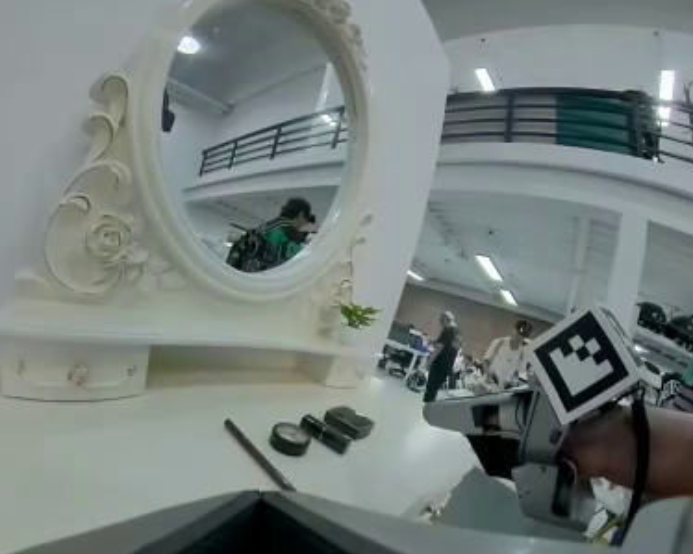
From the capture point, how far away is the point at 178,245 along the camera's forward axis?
0.38 m

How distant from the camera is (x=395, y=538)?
0.195ft

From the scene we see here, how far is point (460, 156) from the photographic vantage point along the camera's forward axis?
2.92 meters

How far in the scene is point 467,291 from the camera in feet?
17.06

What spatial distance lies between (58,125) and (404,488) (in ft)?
2.16

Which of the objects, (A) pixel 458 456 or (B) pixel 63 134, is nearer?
(B) pixel 63 134

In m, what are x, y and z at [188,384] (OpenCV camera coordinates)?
(-0.229, 0.153, 0.343)

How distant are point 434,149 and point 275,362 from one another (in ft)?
3.11

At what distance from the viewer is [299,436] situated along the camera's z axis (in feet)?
0.96

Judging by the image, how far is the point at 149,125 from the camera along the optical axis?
0.32m

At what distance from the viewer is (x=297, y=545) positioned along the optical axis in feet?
0.20

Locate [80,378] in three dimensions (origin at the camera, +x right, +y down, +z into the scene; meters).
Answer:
(-0.264, 0.090, 0.185)

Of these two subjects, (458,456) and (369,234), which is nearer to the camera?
(458,456)

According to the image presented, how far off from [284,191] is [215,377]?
4402mm

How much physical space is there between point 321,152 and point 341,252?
4.09 m

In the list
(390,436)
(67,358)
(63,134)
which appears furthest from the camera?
(390,436)

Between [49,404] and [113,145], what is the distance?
13.49 inches

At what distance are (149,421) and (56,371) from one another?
4.64 inches

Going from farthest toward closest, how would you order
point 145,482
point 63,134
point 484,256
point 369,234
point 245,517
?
point 484,256 > point 369,234 > point 63,134 > point 145,482 > point 245,517

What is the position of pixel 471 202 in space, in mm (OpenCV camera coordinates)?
(1392, -843, 3265)

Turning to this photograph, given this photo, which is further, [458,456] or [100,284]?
[458,456]

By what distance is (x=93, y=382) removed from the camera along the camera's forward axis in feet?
0.67

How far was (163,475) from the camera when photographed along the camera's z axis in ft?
0.53
